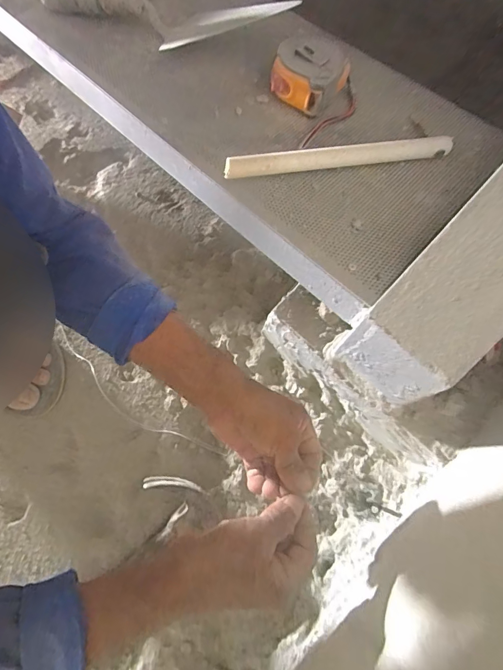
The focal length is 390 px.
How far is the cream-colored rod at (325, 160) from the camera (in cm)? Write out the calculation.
Opposite edges: (223, 169), (452, 144)
True size ≈ 23.6 cm
Apparent size = √((452 − 223)² + (169 − 144)²) = 230 px
Distance from the camera = focal length × true size / apparent size = 390 × 23.6 / 230 = 40.0 cm
